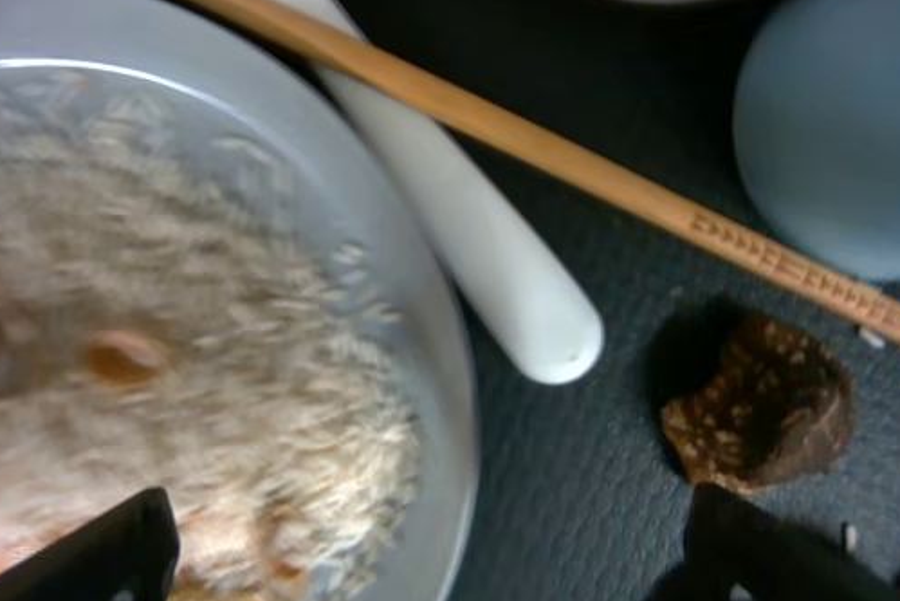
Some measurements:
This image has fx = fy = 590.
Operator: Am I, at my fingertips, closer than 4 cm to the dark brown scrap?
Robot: No
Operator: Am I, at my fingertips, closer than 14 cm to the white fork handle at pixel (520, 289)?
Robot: Yes
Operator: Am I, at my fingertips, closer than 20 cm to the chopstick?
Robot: Yes
